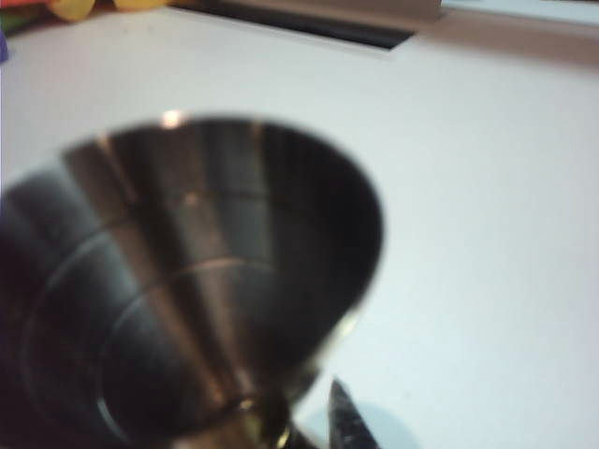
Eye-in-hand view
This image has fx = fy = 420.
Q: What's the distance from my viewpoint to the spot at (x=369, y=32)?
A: 43.3 centimeters.
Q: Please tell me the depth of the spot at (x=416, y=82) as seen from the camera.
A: 33.7 centimeters.
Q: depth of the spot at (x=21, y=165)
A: 29.3 centimeters.
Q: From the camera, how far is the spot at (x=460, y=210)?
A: 22.1 centimeters.
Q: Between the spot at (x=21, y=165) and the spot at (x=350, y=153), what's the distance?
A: 22.5 centimeters.
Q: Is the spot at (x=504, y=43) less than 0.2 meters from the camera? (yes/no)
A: No.
